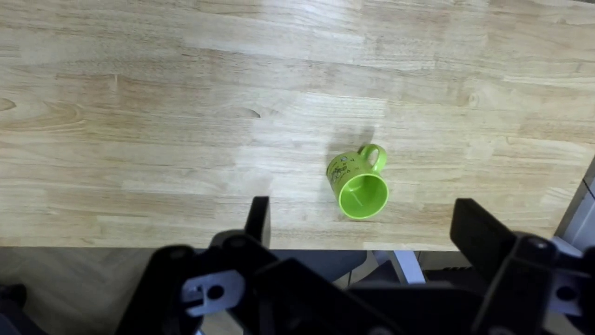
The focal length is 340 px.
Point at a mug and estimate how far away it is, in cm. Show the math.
Pixel: (360, 189)
Edges: (351, 151), (374, 214)
Size in pixels = √((374 − 351)² + (214 − 151)²) = 67 px
Physical size ≈ 11.8 cm
Distance = focal length × physical size ÷ size in pixels = 340 × 11.8 ÷ 67 = 59.9 cm
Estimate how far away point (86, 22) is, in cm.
48.9
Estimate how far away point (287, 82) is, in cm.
56.1
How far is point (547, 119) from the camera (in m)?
0.655
